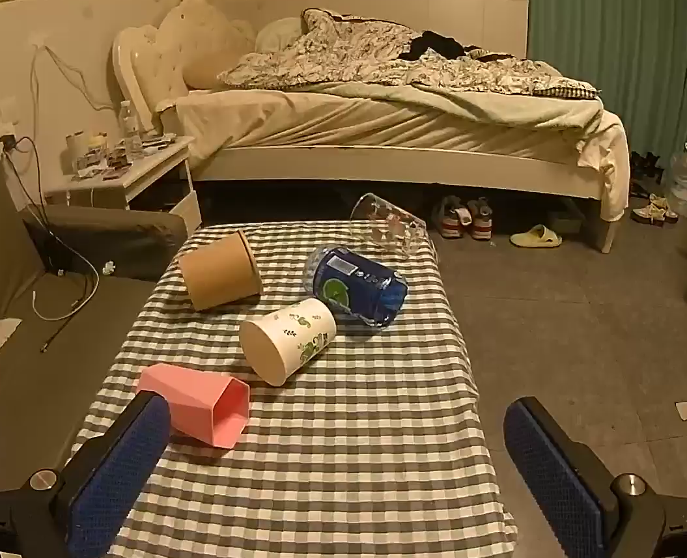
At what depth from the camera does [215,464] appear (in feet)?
1.034

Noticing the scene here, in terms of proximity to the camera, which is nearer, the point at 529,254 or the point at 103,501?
the point at 103,501

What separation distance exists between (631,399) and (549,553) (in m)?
0.550

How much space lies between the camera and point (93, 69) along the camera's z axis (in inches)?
47.43

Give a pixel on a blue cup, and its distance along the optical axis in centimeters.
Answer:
[356, 290], 43.5 centimeters

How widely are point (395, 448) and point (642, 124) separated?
3.523 meters

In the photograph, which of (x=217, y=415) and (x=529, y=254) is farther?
(x=529, y=254)

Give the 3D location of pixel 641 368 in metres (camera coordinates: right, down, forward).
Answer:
(0.942, 0.282, 0.988)

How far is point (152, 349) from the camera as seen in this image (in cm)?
42.8

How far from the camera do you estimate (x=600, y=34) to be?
2175 mm

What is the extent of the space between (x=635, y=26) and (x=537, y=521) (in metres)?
3.415

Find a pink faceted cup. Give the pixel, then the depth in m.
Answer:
(196, 404), 0.301 m

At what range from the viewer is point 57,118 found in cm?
108.0

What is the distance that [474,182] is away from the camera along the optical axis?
1.455 metres

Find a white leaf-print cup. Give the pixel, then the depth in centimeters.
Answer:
[289,338], 36.8 centimeters

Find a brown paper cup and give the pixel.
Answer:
(221, 270)

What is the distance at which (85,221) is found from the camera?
89.0cm

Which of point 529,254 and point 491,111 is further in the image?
point 529,254

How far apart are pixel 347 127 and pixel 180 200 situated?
2.360 feet

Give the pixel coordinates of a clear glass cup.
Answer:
(392, 224)

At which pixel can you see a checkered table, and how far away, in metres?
(340, 495), 0.293 metres

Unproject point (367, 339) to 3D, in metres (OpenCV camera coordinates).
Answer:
(0.027, 0.067, 0.444)

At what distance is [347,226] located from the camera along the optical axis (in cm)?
65.9
